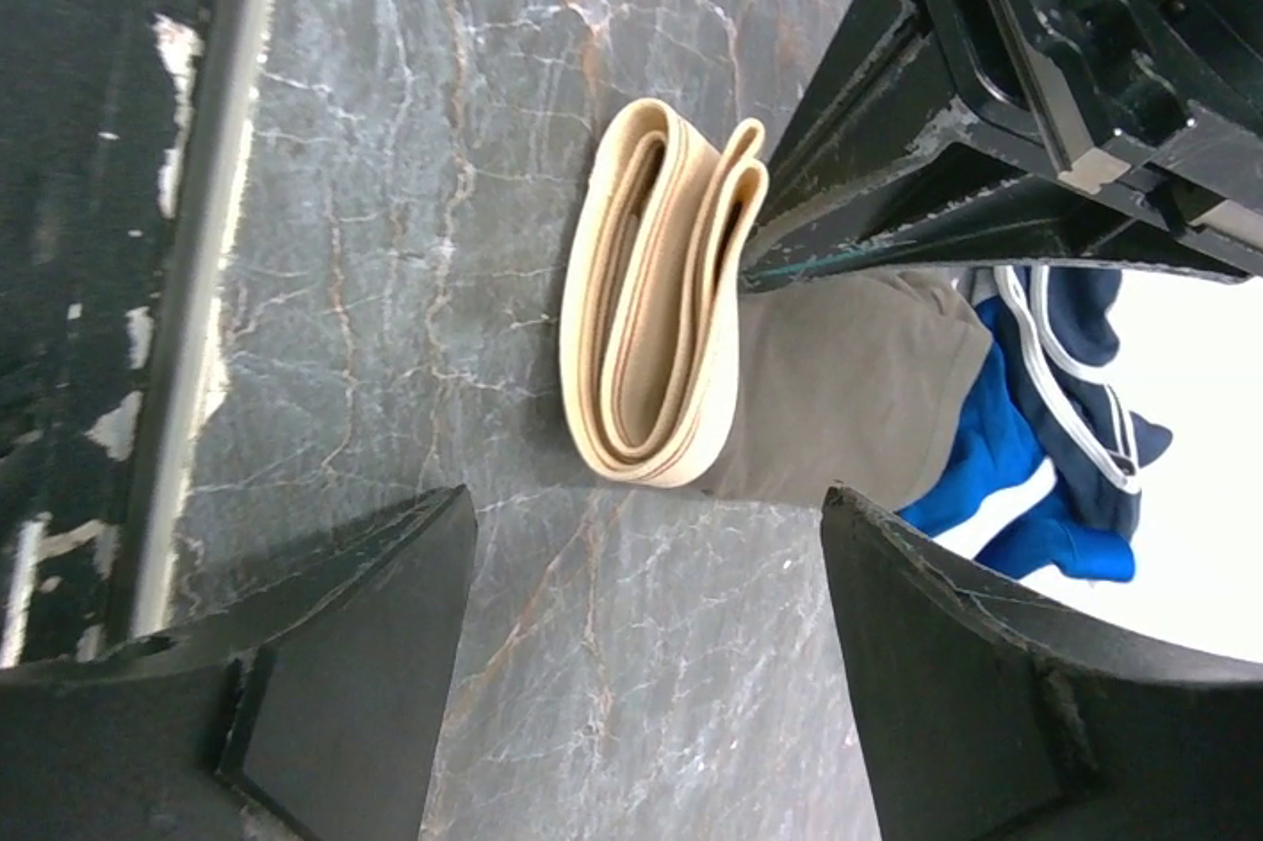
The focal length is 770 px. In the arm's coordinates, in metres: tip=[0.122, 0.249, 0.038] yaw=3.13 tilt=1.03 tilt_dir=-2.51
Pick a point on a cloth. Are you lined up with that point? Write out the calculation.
Cloth: at (864, 342)
Spot straight below the gripper: (594, 485)
Error right in the picture ≈ 0.142 m
Error up in the picture ≈ 0.001 m
Picture right, in the arm's axes = (cos(yaw), sin(yaw)) = (cos(3.13), sin(3.13)) = (-1.000, 0.012)
Picture up, in the arm's axes = (-sin(yaw), cos(yaw)) = (-0.012, -1.000)
Move = error right · picture right + error up · picture up = 0.142 · (-1.000, 0.012) + 0.001 · (-0.012, -1.000) = (-0.142, 0.001) m
Target = tip + move = (0.122, 0.249) + (-0.142, 0.001) = (-0.020, 0.250) m
Length of the move = √((-0.142)² + 0.001²) = 0.142 m
Lined up (within 0.02 m)? 0.142 ≥ 0.02, so no
